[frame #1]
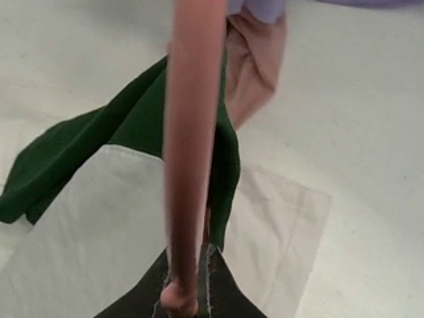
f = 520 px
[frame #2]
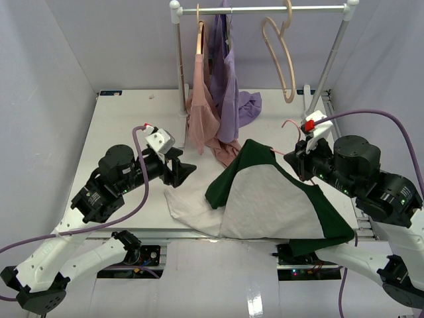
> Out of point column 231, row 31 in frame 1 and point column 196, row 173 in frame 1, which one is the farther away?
point column 231, row 31 in frame 1
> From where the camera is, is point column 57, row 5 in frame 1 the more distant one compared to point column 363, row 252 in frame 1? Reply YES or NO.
YES.
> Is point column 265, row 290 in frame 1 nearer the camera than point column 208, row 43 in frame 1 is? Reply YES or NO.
NO.
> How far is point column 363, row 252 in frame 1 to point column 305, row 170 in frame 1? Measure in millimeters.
101
